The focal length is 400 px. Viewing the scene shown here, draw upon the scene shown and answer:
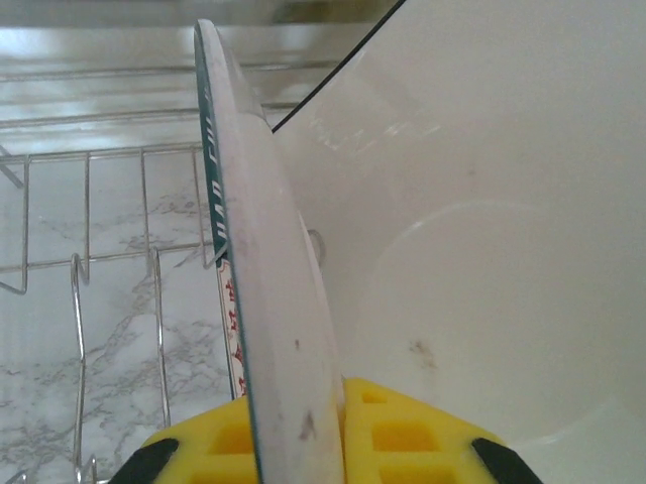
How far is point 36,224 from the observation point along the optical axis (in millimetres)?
235

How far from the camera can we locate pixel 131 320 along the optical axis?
23.1cm

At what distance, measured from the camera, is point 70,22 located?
16.2 cm

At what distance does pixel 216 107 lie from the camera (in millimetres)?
65

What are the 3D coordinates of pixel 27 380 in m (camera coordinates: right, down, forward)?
(-0.161, 0.074, 0.215)

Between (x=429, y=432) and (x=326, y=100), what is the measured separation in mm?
144

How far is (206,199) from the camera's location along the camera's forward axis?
25.6 cm

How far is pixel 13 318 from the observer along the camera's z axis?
0.726ft

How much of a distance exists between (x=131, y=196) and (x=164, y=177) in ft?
0.074

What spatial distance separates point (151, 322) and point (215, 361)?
0.044m

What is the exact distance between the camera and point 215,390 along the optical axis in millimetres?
228

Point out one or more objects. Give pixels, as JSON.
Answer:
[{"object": "larger white plate", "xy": [485, 252]}, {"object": "upright round plate", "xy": [267, 292]}]

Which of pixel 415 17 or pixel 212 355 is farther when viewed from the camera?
pixel 212 355

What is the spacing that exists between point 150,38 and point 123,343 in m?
0.162

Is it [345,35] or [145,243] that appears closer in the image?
[345,35]

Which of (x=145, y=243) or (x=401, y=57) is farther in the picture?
(x=145, y=243)

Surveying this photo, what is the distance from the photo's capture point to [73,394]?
21.6 cm

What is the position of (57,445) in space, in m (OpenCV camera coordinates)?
(-0.141, 0.106, 0.209)
